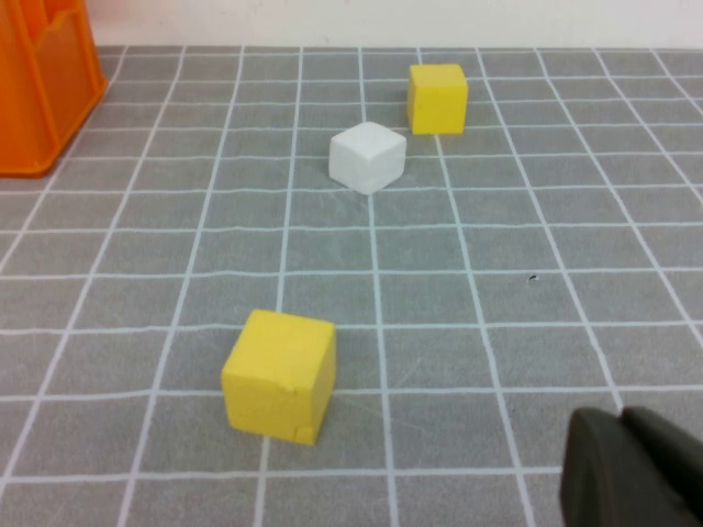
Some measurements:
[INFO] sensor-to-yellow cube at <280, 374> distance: 24 cm.
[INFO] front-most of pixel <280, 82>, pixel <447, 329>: Pixel <447, 329>.
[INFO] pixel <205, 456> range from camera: 26 cm.
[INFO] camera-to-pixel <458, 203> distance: 38 cm.
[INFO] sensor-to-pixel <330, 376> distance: 27 cm.
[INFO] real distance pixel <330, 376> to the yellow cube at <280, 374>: 3 cm.
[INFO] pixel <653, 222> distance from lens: 37 cm.
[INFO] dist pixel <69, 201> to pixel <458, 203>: 22 cm.
